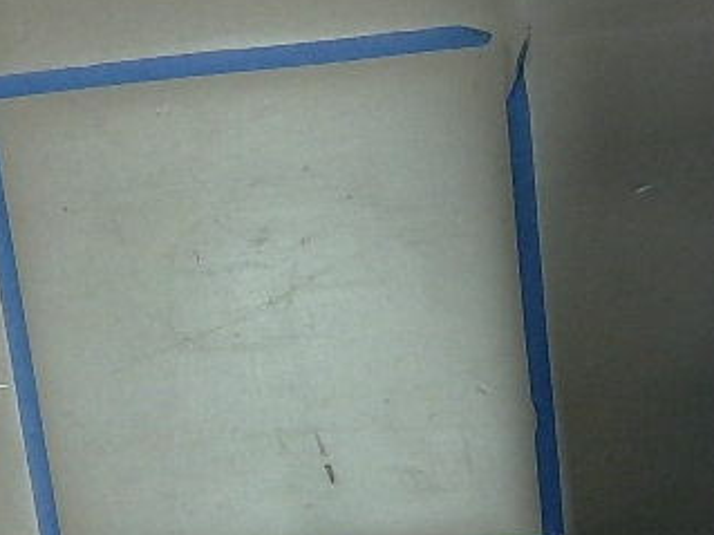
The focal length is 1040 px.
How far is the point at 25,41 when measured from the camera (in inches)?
18.53

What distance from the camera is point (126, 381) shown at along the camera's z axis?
496 mm

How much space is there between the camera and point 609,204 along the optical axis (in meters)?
0.45

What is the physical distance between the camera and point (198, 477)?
50.0 centimetres

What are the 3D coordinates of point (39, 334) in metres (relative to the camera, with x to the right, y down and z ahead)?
(-0.147, 0.031, 0.497)

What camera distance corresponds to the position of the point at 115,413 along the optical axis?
0.50 metres

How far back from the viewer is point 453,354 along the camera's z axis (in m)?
0.47

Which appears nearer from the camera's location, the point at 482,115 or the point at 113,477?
the point at 482,115

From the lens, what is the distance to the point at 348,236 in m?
0.47

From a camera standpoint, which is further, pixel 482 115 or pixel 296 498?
pixel 296 498

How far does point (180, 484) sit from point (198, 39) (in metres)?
0.21

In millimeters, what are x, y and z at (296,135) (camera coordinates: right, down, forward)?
(-27, -59, 463)

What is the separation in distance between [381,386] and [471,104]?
136 mm

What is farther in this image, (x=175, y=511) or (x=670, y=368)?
(x=175, y=511)

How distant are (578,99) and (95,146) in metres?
0.22

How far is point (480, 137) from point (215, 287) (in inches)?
5.47

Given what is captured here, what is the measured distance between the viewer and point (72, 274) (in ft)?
1.60

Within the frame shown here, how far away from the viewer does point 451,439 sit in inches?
18.92

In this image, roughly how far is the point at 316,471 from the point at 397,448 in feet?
0.13

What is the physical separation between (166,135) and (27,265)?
0.09m

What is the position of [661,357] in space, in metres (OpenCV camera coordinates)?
(0.137, 0.041, 0.460)
